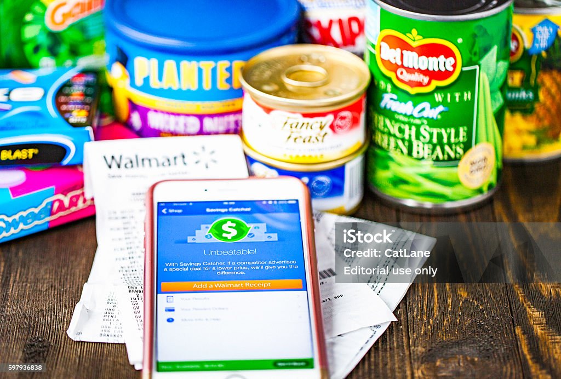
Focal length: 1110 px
Operator: Which of the walmart savings catcher app screen at x=231, y=287 and the gold can rim at x=312, y=67 is the camera farther from? Tell me briefly.
Robot: The gold can rim lies farther out.
Operator: What's the length of the vector from the metal can lid at x=305, y=76 to the walmart savings catcher app screen at x=231, y=287? Roughly is fine. Tell me briefly.
Robot: Straight line: 13 cm.
Operator: How far is the fancy feast can at x=305, y=103 from me, looking through this camera? Roughly is fine. Tell me briefly.
Robot: Depth: 53 cm.
Operator: Quick check: how far is the gold can rim at x=312, y=67 from the fancy feast can at x=305, y=103? Roughly is fine. Tell me briefly.
Robot: ~4 cm
Operator: What is the distance between the camera and the point at x=489, y=58? Roughly is fine. Tell me briefly.
Robot: That's 53 cm.
Operator: How far does the metal can lid at x=305, y=76 lie from the point of view of this shot? Roughly is fine. Tell me briefly.
Robot: Its depth is about 56 cm.
Operator: If I'm looking through this camera, how far away is the point at x=492, y=224? Roughly is fine. Tell me briefly.
Robot: The depth is 57 cm.
